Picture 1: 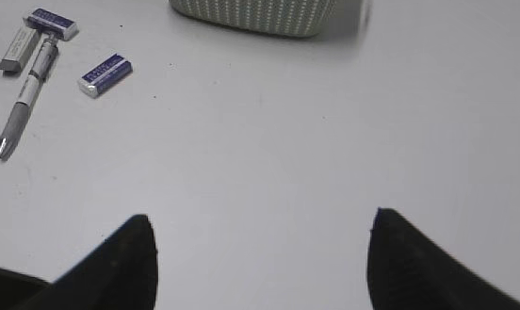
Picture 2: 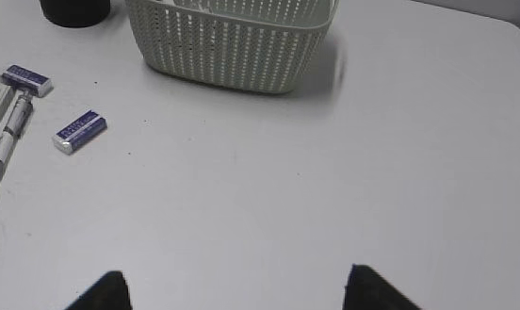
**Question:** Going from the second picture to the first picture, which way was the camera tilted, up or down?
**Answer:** down

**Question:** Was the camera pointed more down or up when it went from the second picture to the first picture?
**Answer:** down

